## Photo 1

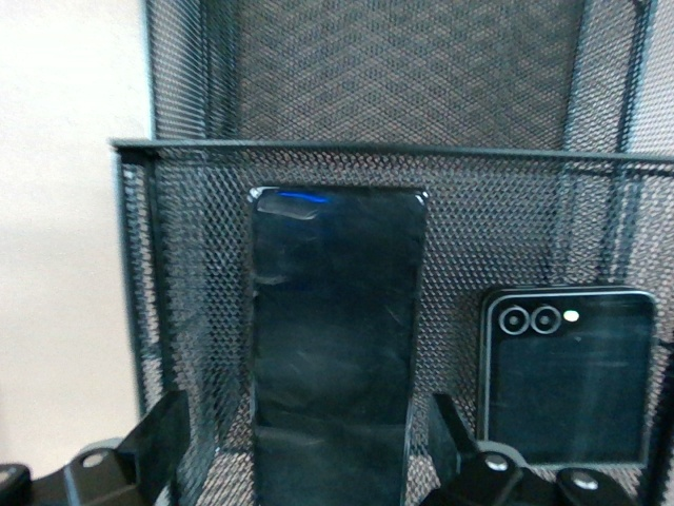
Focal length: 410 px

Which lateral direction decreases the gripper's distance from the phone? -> right
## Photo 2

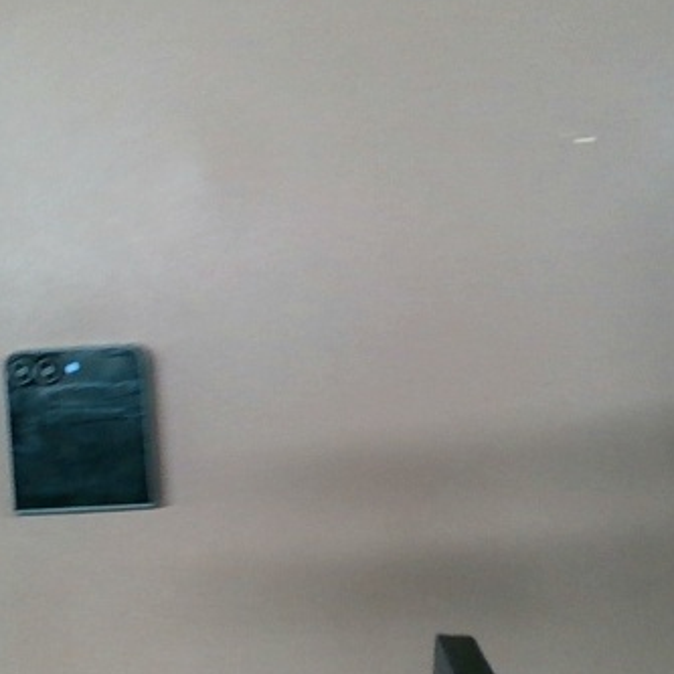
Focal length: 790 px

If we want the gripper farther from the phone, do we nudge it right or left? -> right
